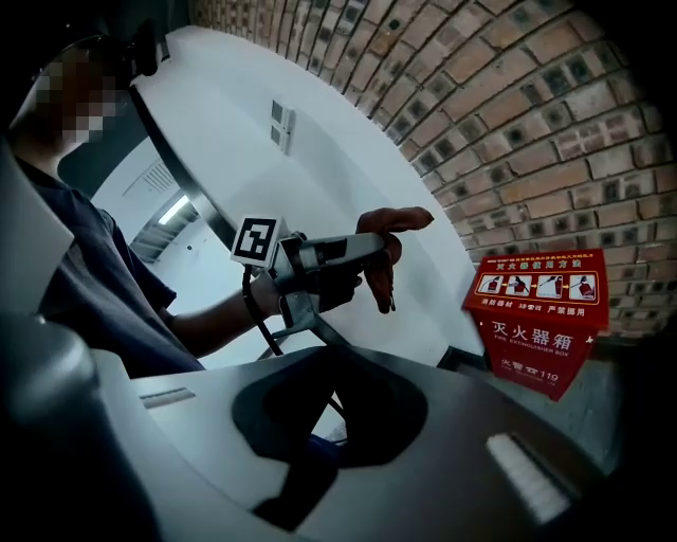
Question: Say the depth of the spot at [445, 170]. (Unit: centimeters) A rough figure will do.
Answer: 36 cm

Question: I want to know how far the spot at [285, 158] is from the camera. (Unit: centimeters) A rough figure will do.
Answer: 49 cm

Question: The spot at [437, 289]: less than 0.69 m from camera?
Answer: Yes

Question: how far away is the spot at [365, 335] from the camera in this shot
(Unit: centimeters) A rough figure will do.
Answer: 55 cm

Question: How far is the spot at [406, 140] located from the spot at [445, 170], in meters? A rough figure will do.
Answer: 0.14 m

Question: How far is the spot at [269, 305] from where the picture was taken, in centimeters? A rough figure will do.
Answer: 20 cm

